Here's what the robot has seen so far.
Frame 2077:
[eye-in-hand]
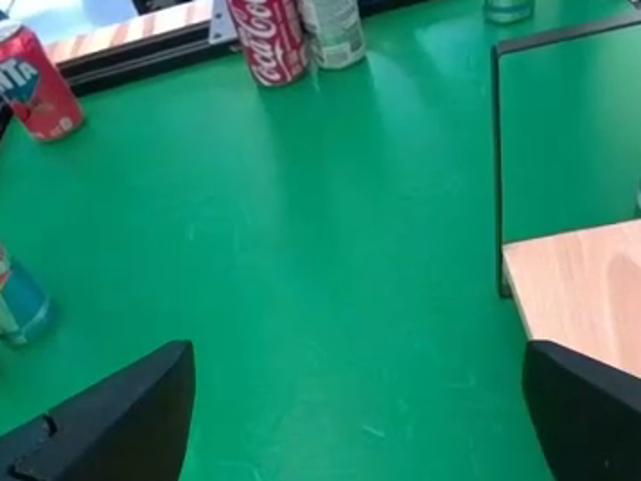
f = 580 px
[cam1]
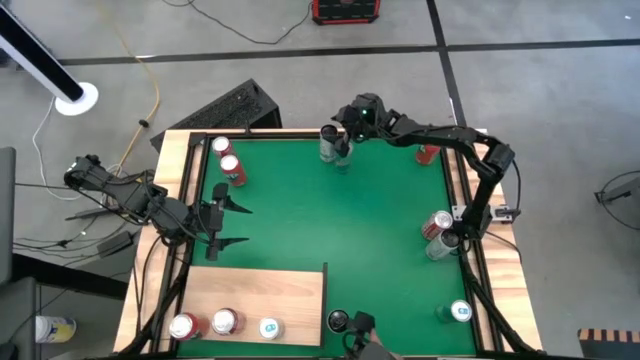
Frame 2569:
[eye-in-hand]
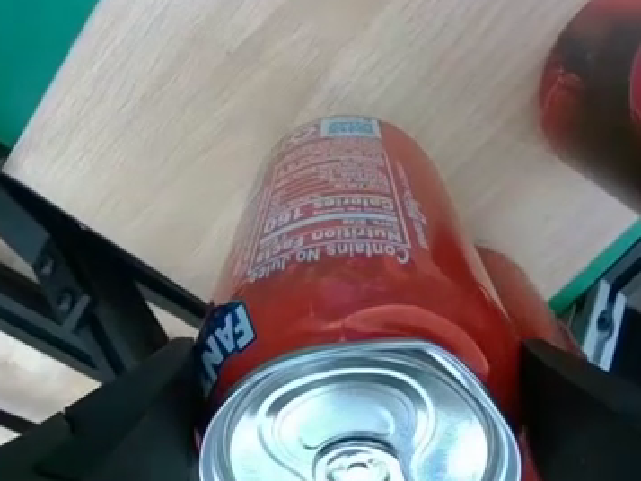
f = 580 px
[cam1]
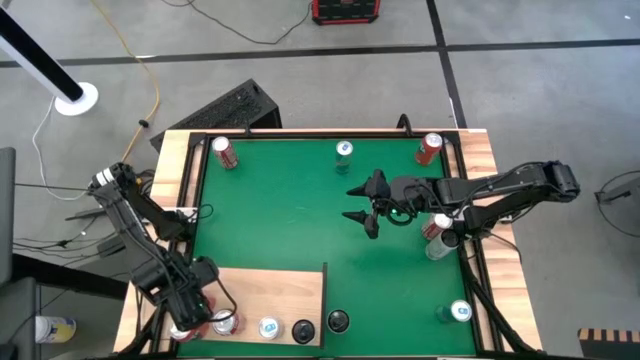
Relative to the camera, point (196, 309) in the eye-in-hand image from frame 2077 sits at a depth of 44.2 cm.
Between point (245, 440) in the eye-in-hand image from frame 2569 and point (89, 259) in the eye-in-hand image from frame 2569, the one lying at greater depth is point (89, 259) in the eye-in-hand image from frame 2569.
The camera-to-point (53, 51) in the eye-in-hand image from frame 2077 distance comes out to 83.0 cm.
